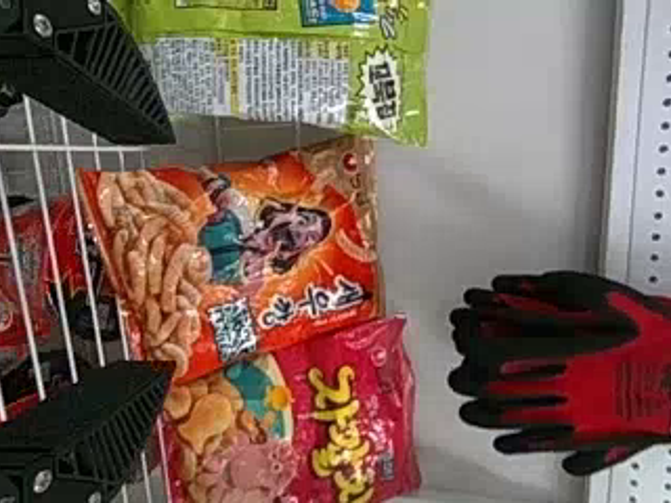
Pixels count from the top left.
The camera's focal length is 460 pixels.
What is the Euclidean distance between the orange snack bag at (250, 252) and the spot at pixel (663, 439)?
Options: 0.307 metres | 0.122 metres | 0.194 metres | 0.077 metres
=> 0.307 metres
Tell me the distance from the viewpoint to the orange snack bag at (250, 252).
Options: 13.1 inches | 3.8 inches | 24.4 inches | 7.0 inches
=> 13.1 inches
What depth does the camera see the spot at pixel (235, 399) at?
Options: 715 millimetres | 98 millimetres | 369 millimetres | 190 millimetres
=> 369 millimetres
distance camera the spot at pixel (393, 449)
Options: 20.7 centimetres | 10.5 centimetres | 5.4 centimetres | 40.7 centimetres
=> 40.7 centimetres
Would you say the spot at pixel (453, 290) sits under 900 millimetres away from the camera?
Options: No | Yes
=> Yes
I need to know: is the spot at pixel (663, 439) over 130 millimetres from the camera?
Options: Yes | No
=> Yes
